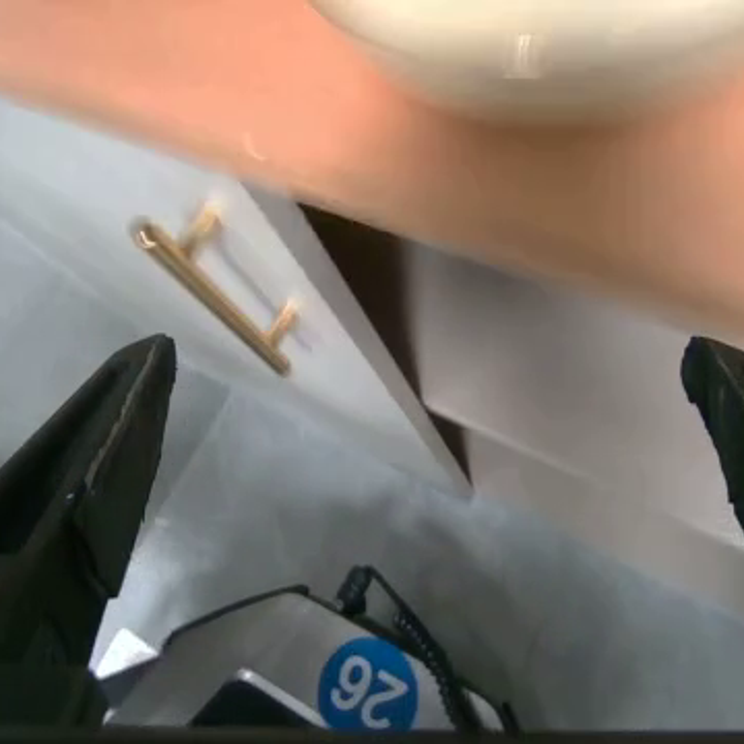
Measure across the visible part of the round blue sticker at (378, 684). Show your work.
Actual size ≈ 9.6 cm
Edge pixels: (321, 684), (416, 684)
Apparent size = 416 − 321 = 95 px
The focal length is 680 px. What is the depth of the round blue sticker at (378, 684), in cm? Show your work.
Depth = focal length × actual size / apparent size = 680 × 9.6 / 95 = 68.7 cm
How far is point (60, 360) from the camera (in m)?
0.741
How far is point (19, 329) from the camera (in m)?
0.683
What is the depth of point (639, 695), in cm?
75.9
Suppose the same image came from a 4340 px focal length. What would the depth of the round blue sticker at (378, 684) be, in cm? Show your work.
Depth = focal length × actual size / apparent size = 4340 × 9.6 / 95 = 438.6 cm
